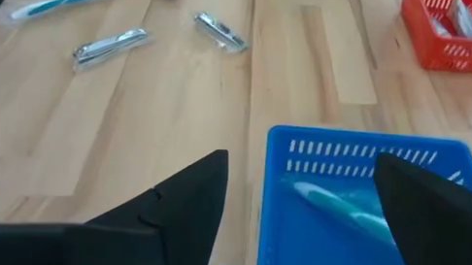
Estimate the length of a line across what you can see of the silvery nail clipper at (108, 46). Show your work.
Actual span ≈ 8.0 cm
Edge pixels: (73, 60), (145, 33)
Apparent span = √((145 - 73)² + (60 - 33)²) = 77 px
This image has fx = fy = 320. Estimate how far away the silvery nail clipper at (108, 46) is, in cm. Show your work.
Depth = focal length · actual span / apparent span = 320 · 8.0 / 77 = 33.2 cm
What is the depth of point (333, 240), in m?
0.241
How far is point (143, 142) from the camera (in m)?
0.283
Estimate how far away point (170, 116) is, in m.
0.303
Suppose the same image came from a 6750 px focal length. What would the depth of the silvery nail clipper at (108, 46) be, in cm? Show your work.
Depth = focal length · actual span / apparent span = 6750 · 8.0 / 77 = 701.3 cm
